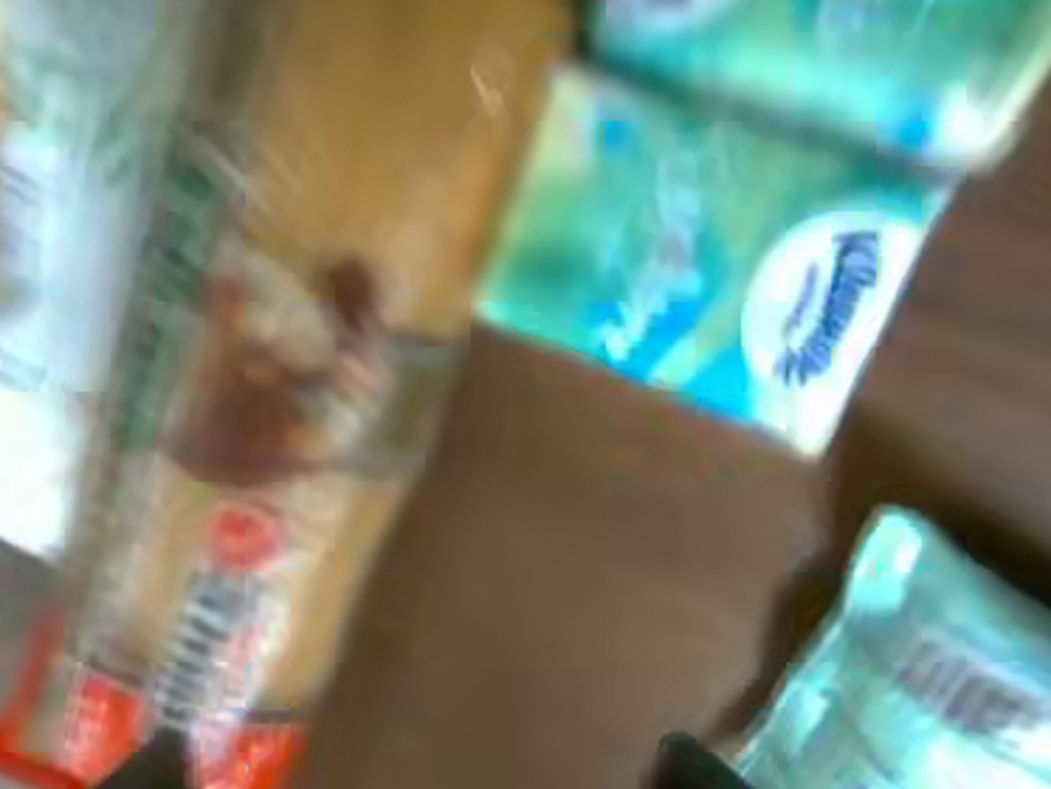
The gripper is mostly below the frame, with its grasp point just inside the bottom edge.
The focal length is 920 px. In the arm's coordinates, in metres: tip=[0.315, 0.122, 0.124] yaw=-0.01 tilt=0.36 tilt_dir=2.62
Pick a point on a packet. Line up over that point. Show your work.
Packet: pixel (711, 238)
Spot straight below the gripper: (595, 457)
Offset right in the picture ≈ 0.023 m
Offset up in the picture ≈ 0.052 m
Picture right, in the arm's axes = (cos(yaw), sin(yaw)) = (cos(-0.01), sin(-0.01)) = (1.000, -0.010)
Picture up, in the arm's axes = (-sin(yaw), cos(yaw)) = (0.010, 1.000)
Move = offset right × picture right + offset up × picture up = 0.023 × (1.000, -0.010) + 0.052 × (0.010, 1.000) = (0.024, 0.052) m
Target = tip + move = (0.315, 0.122) + (0.024, 0.052) = (0.339, 0.174) m
Length of the move = √(0.024² + 0.052²) = 0.057 m
Lined up to begin with (within 0.02 m)? 0.057 ≥ 0.02, so no
